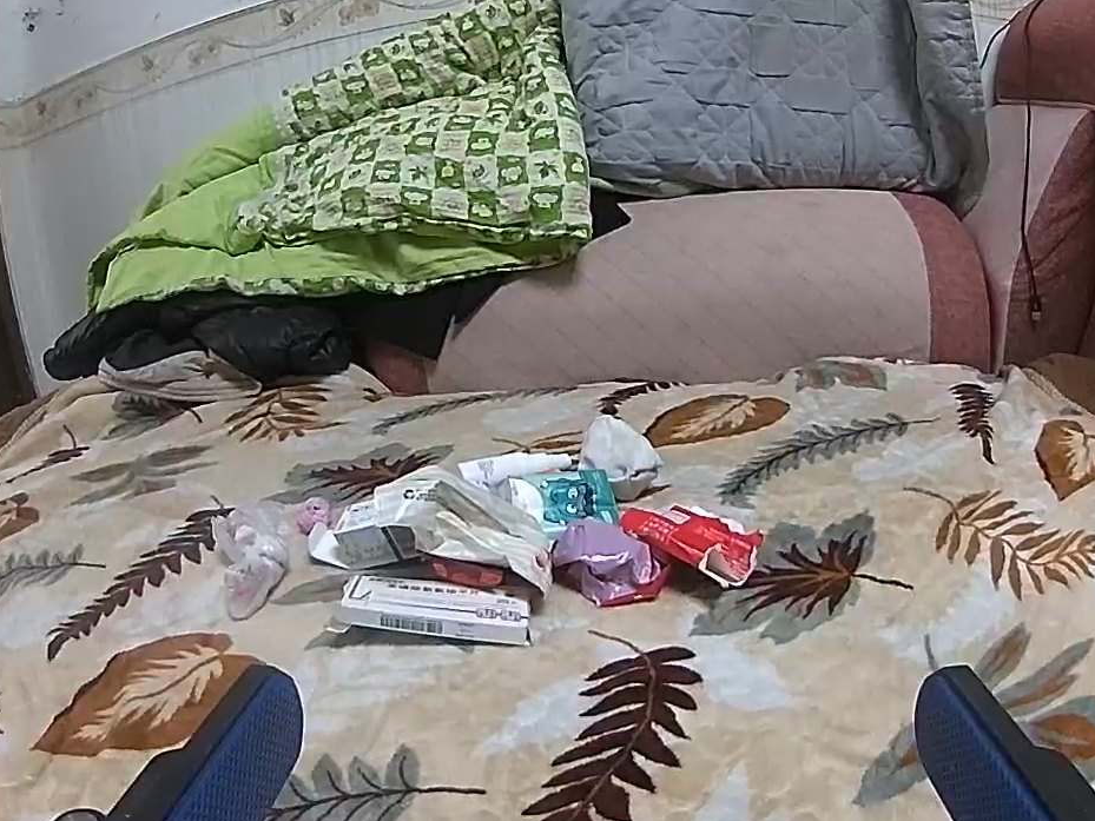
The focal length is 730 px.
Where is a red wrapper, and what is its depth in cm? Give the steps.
Position in the image: (691, 538)
Opposite edges: (624, 512), (754, 565)
Span in the image = √((754 − 624)² + (565 − 512)²) = 140 px
Physical span ≈ 9.1 cm
Distance = focal length × physical span / span in the image = 730 × 9.1 / 140 = 47.5 cm
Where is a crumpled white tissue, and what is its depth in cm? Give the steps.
Position in the image: (620, 450)
Opposite edges: (587, 429), (650, 484)
Span in the image = √((650 − 587)² + (484 − 429)²) = 84 px
Physical span ≈ 6.5 cm
Distance = focal length × physical span / span in the image = 730 × 6.5 / 84 = 56.5 cm
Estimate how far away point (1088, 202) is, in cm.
74.4
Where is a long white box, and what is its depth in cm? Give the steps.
Position in the image: (437, 609)
Opposite edges: (338, 601), (531, 618)
Span in the image = √((531 − 338)² + (618 − 601)²) = 194 px
Physical span ≈ 11.5 cm
Distance = focal length × physical span / span in the image = 730 × 11.5 / 194 = 43.3 cm
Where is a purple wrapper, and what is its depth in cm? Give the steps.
Position in the image: (602, 563)
Opposite edges: (559, 536), (656, 596)
Span in the image = √((656 − 559)² + (596 − 536)²) = 114 px
Physical span ≈ 7.3 cm
Distance = focal length × physical span / span in the image = 730 × 7.3 / 114 = 46.7 cm
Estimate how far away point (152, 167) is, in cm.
104.3
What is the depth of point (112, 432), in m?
0.734
